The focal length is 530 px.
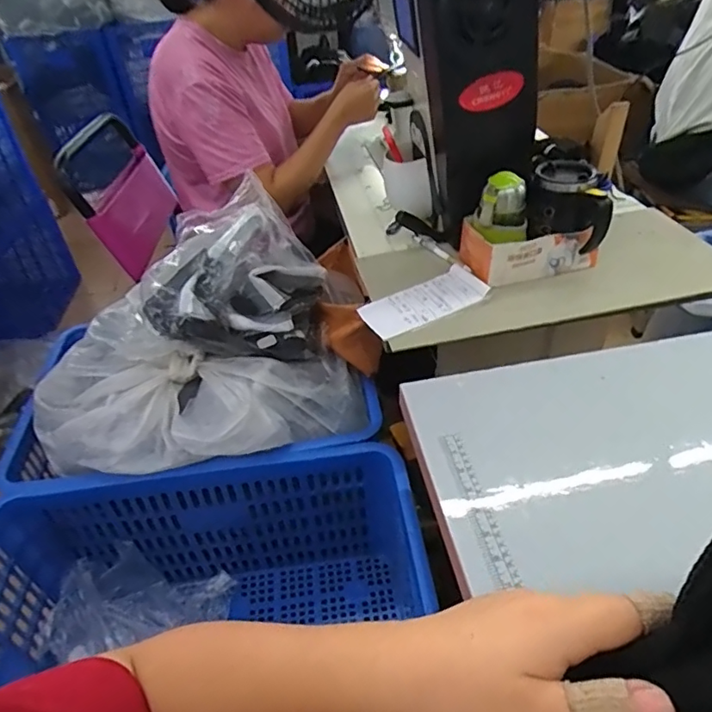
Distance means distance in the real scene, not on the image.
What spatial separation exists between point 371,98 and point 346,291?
44.3 centimetres

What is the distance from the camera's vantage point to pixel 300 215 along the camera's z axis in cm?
121.4

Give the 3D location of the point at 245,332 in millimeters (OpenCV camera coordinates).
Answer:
(-165, -35, 800)

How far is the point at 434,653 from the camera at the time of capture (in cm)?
25.2

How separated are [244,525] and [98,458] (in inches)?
9.83

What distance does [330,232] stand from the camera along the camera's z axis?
1.244m

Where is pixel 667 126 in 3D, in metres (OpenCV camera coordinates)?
(0.889, -0.656, 1.506)

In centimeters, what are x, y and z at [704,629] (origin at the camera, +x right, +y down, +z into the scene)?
(14.6, 11.5, 22.3)

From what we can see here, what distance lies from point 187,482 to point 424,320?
42.1 cm

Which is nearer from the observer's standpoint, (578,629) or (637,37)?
(578,629)

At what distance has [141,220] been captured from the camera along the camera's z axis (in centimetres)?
124.8

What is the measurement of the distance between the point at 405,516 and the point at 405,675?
463mm

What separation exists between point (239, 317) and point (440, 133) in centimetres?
40.5

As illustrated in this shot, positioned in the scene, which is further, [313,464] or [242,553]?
[242,553]

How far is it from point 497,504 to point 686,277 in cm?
44.9

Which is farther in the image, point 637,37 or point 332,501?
point 637,37

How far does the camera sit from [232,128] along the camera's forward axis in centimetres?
101.4

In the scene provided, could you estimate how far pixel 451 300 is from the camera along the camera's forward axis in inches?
29.82

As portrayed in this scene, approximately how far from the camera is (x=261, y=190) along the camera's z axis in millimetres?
793

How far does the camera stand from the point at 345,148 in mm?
1270

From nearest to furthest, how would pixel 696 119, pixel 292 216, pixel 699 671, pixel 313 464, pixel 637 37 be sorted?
pixel 699 671 < pixel 313 464 < pixel 292 216 < pixel 696 119 < pixel 637 37

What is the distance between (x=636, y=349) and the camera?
71.4cm

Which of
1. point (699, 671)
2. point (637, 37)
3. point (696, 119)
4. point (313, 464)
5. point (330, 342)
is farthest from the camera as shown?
point (637, 37)
